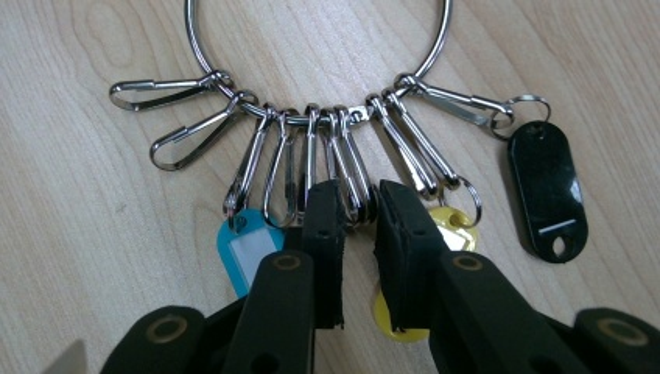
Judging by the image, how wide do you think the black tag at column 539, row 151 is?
About 0.020 m, judging by the image.
